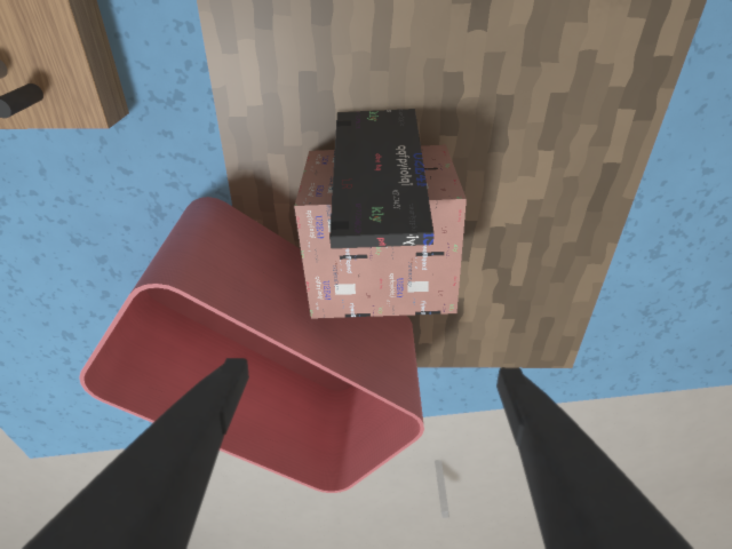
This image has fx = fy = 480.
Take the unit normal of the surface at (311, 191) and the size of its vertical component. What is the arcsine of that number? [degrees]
0
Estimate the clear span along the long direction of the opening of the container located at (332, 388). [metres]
0.256
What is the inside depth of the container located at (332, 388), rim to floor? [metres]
0.126
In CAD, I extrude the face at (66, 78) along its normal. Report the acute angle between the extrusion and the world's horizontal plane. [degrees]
90
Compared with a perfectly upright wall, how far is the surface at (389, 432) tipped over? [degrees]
0
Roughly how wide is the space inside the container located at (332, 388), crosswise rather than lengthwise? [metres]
0.139
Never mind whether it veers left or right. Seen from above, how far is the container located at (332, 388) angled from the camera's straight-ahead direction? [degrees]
52
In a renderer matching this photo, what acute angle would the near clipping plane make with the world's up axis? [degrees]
54
